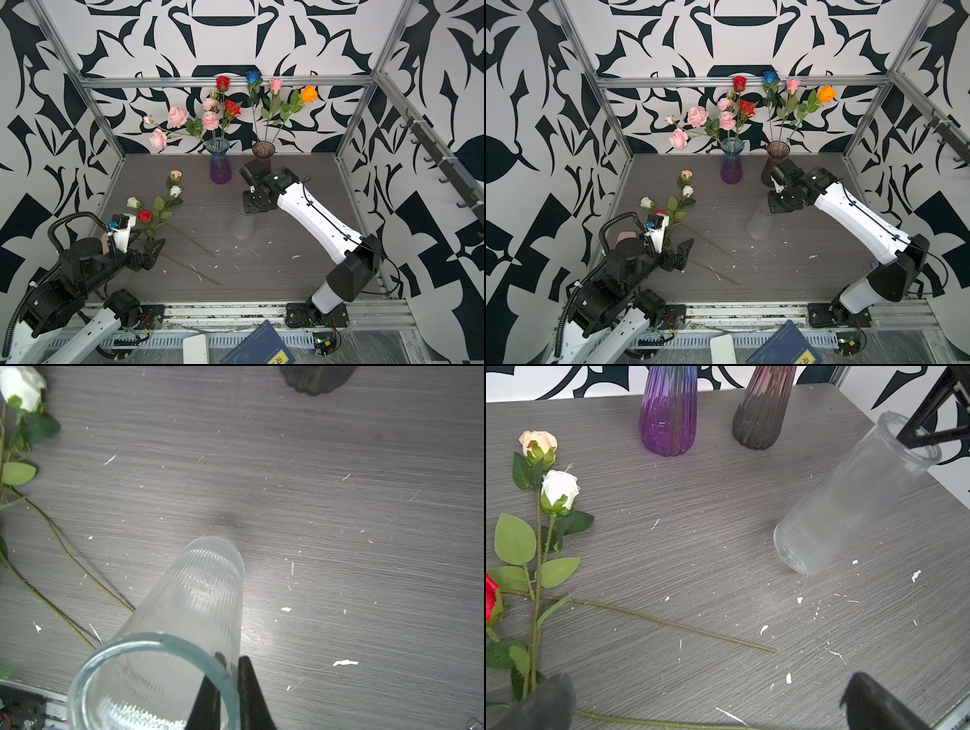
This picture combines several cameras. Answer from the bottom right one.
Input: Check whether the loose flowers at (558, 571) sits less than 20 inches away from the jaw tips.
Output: Yes
